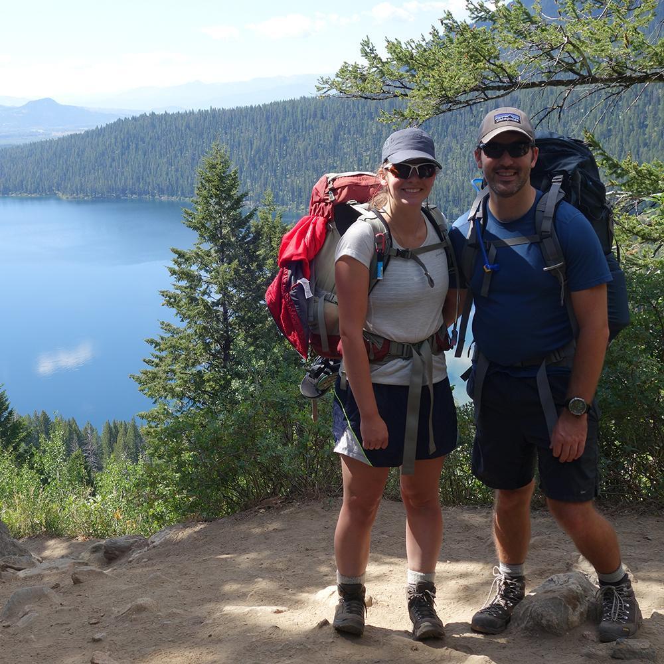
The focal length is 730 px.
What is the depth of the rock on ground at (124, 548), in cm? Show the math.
Endpoints: (103, 555), (144, 538)
True size ≈ 34.5 cm
Apparent size = √((144 - 103)² + (555 - 538)²) = 44 px
Distance = focal length · true size / apparent size = 730 · 34.5 / 44 = 572.4 cm
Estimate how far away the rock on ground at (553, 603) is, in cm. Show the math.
Endpoints: (512, 629), (586, 575)
True size ≈ 34.7 cm
Apparent size = √((586 - 512)² + (629 - 575)²) = 92 px
Distance = focal length · true size / apparent size = 730 · 34.7 / 92 = 275.3 cm
